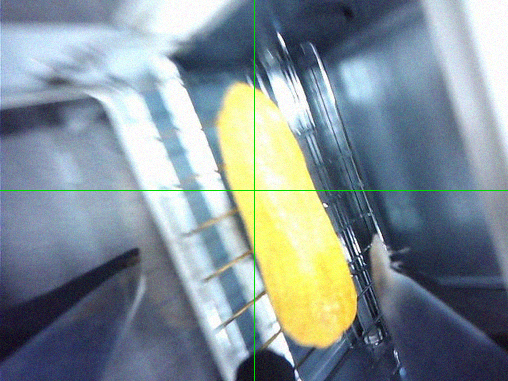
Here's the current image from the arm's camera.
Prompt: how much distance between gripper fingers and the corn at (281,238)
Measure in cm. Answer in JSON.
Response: {"value_cm": 4.1}

